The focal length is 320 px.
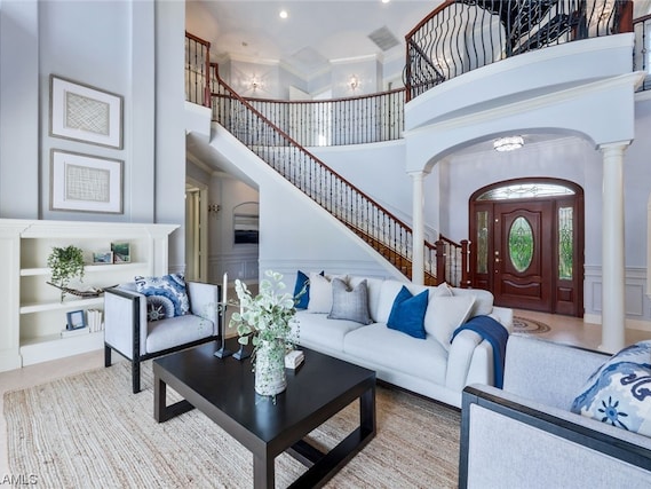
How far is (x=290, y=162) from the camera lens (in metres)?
6.19

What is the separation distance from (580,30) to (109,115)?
17.2ft

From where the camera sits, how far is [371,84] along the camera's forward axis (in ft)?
24.7

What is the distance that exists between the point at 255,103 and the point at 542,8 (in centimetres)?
552

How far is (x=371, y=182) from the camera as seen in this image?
6312 millimetres

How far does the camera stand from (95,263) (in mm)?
3612

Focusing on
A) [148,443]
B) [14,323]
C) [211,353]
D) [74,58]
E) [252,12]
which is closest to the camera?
[148,443]

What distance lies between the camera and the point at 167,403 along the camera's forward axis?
7.76 feet

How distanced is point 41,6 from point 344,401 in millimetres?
4684

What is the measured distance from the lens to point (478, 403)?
109 cm

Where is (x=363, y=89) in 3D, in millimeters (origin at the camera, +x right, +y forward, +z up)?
(904, 7613, 3690)

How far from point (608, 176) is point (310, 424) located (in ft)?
12.1

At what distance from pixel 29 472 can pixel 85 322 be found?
2.15 meters

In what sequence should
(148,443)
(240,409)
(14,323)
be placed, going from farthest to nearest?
(14,323)
(148,443)
(240,409)

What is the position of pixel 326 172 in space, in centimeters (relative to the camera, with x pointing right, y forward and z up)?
(2, 613, 138)

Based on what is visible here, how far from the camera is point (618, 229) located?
10.3ft

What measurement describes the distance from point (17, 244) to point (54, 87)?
1.67m

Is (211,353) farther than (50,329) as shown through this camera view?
No

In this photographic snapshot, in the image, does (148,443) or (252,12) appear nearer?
(148,443)

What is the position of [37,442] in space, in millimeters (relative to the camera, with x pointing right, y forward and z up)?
(-1709, 1899, -1174)

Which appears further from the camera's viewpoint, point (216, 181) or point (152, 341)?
point (216, 181)

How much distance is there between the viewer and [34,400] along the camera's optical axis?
238 cm

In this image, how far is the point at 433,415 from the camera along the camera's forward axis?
7.22 ft
